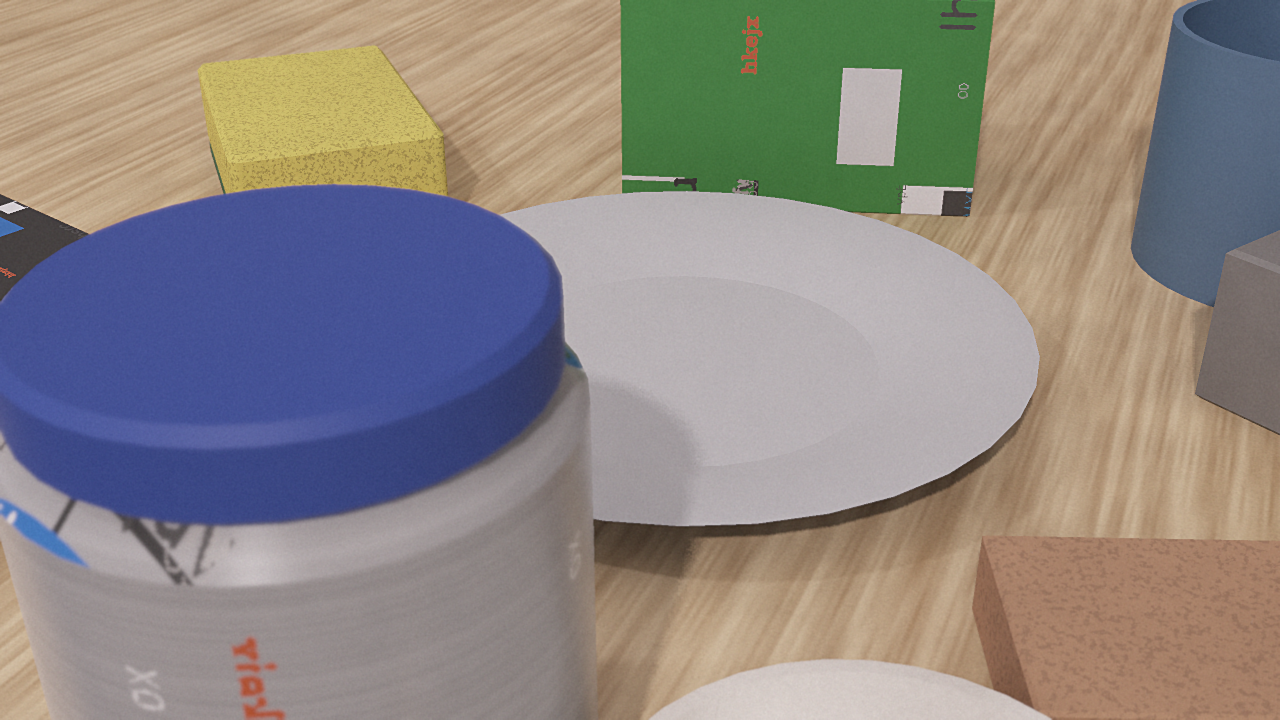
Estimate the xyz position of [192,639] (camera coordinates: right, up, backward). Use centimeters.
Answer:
(-5.7, -3.6, -17.8)

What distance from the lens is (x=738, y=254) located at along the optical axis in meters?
0.452

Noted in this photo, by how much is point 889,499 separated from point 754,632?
0.062 m

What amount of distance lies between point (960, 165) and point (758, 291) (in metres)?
0.102

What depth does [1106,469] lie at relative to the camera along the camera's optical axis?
357mm

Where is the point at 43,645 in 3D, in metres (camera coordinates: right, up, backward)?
(-0.083, -0.040, -0.195)

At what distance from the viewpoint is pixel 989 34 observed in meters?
0.466

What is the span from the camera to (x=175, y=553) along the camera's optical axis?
0.174 metres

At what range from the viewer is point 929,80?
1.560ft

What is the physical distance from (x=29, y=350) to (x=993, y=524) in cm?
22.8

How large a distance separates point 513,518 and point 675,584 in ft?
0.438

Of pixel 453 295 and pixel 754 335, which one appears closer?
pixel 453 295

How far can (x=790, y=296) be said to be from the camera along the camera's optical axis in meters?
0.435

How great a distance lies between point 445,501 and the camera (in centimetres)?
18.3

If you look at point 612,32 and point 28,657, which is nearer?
point 28,657

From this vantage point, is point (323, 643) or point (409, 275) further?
point (409, 275)

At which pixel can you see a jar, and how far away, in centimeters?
[300,465], 17.0 centimeters

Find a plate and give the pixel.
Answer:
(775, 354)

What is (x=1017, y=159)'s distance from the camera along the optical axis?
1.798 feet
